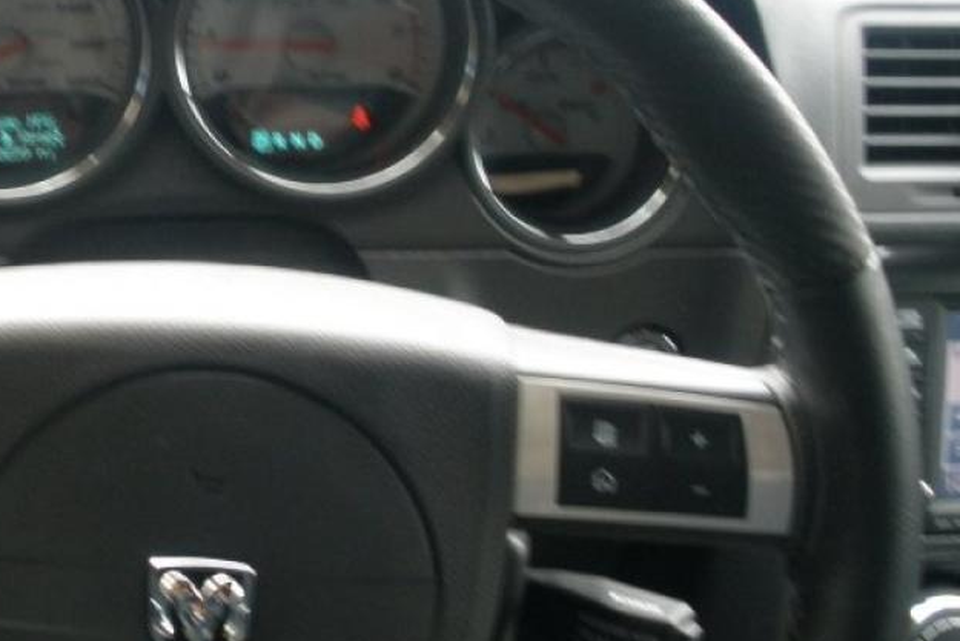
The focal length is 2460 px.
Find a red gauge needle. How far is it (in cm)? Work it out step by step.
Pixel: (272, 45)
Opposite edges: (200, 45), (335, 46)
Size in the image = √((335 - 200)² + (46 - 45)²) = 135 px
Real size ≈ 5.0 cm
Depth = focal length × real size / size in the image = 2460 × 5.0 / 135 = 91.1 cm
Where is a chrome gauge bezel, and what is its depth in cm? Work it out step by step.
Pixel: (347, 186)
Opposite edges: (171, 76), (470, 97)
Size in the image = √((470 - 171)² + (97 - 76)²) = 300 px
Real size ≈ 10.7 cm
Depth = focal length × real size / size in the image = 2460 × 10.7 / 300 = 87.7 cm
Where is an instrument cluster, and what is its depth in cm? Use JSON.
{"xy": [232, 82], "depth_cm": 89.9}
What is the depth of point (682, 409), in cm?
67.3
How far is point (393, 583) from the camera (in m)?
0.680
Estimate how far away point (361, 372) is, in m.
0.674
